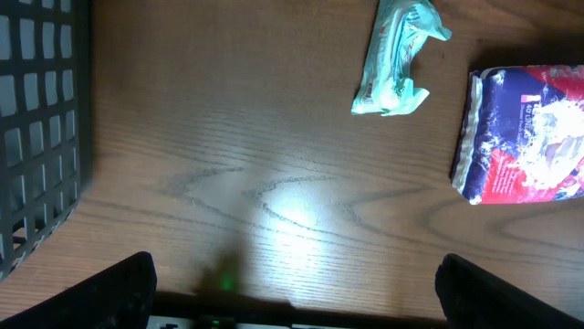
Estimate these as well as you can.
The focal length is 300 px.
Prompt: What's the length of the vector from the spot at (349, 199) to the spot at (505, 198)? In cm, please. Format: JSON
Response: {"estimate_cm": 16.1}

Prompt: Is the spot at (505, 198) nearer the camera than the spot at (121, 185), or is it the reverse? Format: JSON
Response: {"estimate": "spot at (505, 198)"}

Prompt: How much distance separates the camera from the spot at (120, 66)? In cm, please. Format: JSON
Response: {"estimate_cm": 30.2}

Prompt: In terms of distance from the camera, by what margin does the spot at (541, 280) exceed the spot at (196, 96)? In cm, please. Format: JSON
Response: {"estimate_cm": 8.6}

Prompt: the depth at the spot at (349, 199)? In cm, please. Format: JSON
Response: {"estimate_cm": 35.4}

